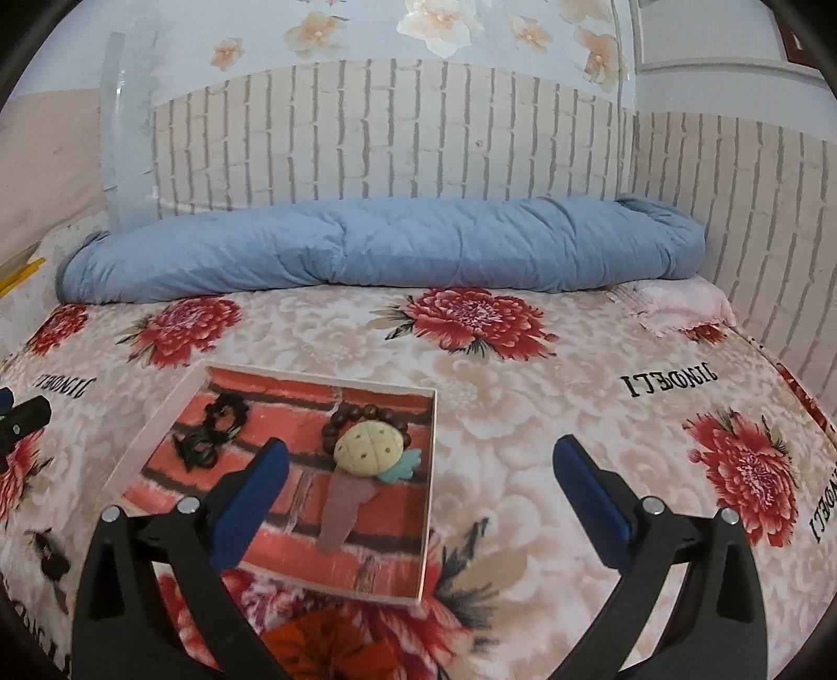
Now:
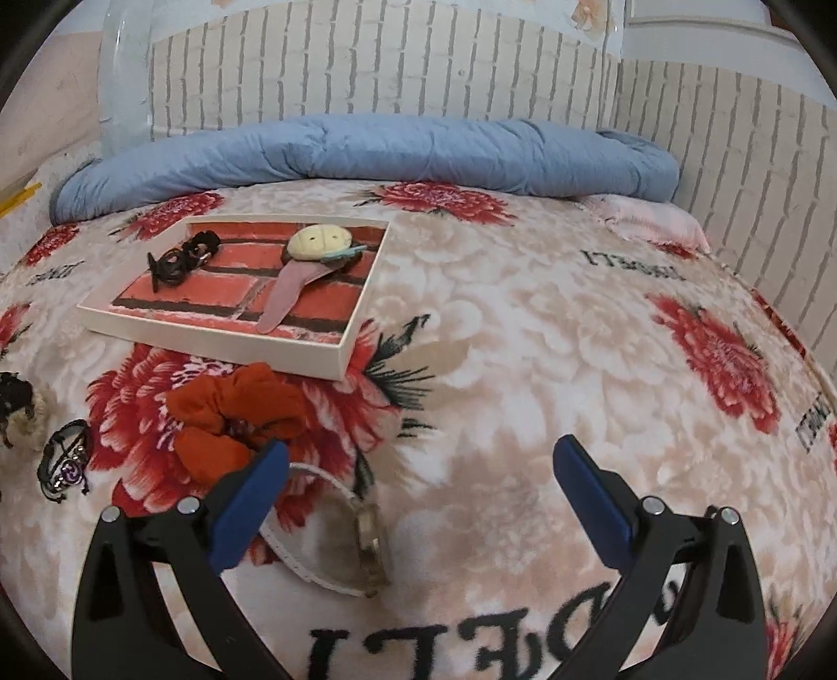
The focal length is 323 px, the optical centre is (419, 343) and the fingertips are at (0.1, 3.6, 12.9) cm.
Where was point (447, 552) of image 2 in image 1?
out of view
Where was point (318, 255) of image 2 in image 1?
[372, 474]
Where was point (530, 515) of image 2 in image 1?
out of view
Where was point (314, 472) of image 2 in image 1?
out of view
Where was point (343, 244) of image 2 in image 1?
[397, 455]
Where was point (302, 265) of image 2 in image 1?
[356, 482]
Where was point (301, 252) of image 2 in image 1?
[353, 469]
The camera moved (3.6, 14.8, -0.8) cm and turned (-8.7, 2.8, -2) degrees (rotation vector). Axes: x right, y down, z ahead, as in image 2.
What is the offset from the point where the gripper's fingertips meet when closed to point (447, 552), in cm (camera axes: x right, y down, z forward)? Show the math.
In image 1: out of view, so can't triangulate
Estimated depth ≈ 14.2 cm
Right of the camera ≈ 1.4 cm
Down from the camera ≈ 10.8 cm
From the fingertips = (right, down, depth) - fingertips = (1.4, 10.8, 14.2) - (0.1, 3.6, 12.9) = (1.3, 7.2, 1.3) cm
Between the fingers? no
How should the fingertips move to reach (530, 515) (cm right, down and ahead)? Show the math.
In image 1: out of view, so can't triangulate
Estimated depth ≈ 15.7 cm
Right of the camera ≈ 6.3 cm
Down from the camera ≈ 9.8 cm
From the fingertips = (right, down, depth) - fingertips = (6.3, 9.8, 15.7) - (0.1, 3.6, 12.9) = (6.2, 6.2, 2.8) cm
Between the fingers? no
